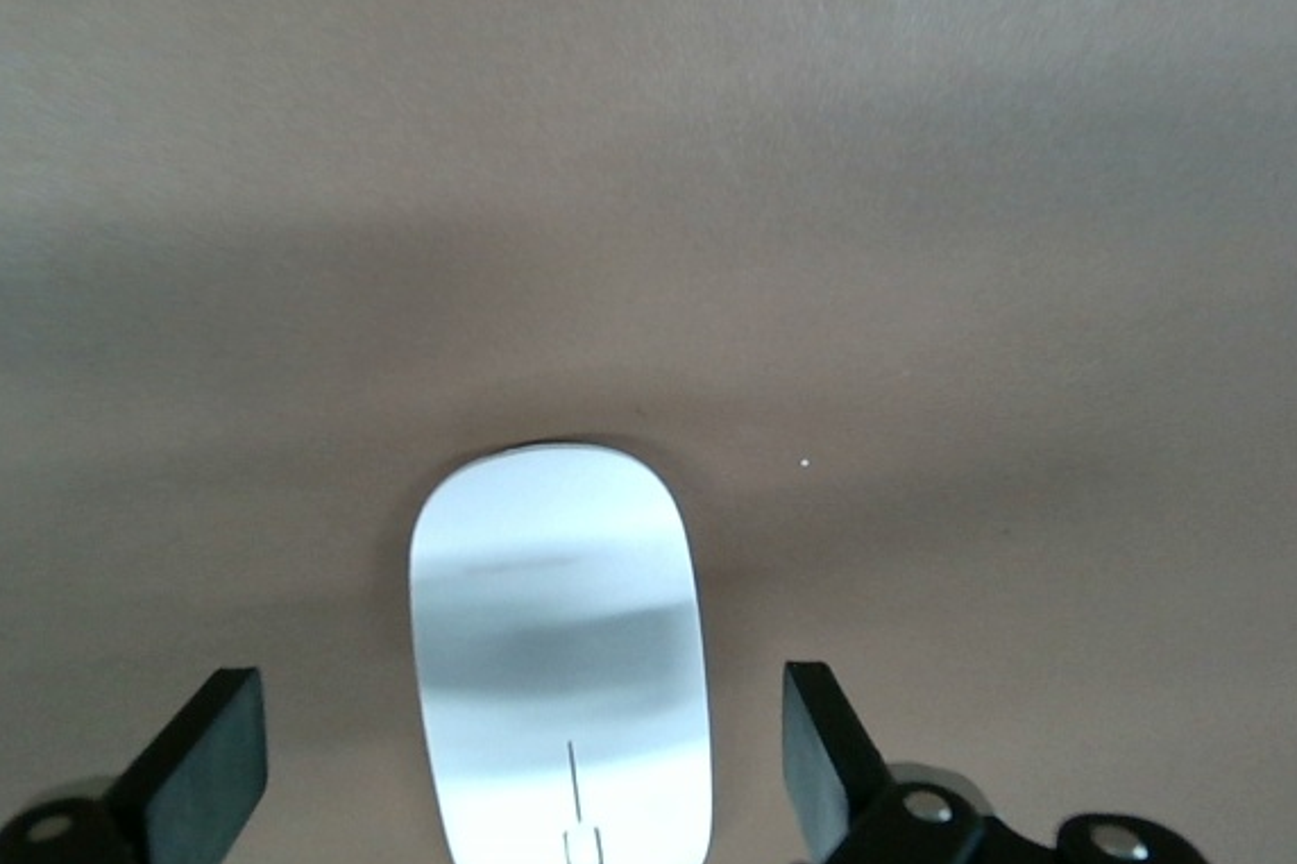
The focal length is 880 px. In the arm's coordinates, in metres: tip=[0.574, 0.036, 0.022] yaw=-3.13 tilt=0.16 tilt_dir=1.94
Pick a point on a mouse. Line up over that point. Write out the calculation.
Mouse: at (554, 579)
Spot straight below the gripper: (528, 620)
Error right in the image: about 0.006 m
Error up in the image: about 0.009 m
Image right, in the arm's axes = (cos(yaw), sin(yaw)) = (cos(-3.13), sin(-3.13)) = (-1.000, -0.012)
Image up, in the arm's axes = (-sin(yaw), cos(yaw)) = (0.012, -1.000)
Move = error right * image right + error up * image up = 0.006 * (-1.000, -0.012) + 0.009 * (0.012, -1.000) = (-0.006, -0.009) m
Target = tip + move = (0.574, 0.036) + (-0.006, -0.009) = (0.568, 0.027) m
Distance to move = sqrt((-0.006)^2 + (-0.009)^2) = 0.011 m
Lined up before moving (within 0.02 m)? 0.011 < 0.02, so yes
